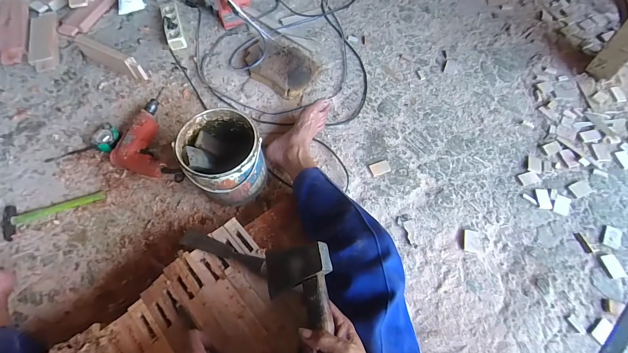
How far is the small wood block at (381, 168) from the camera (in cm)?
86.2
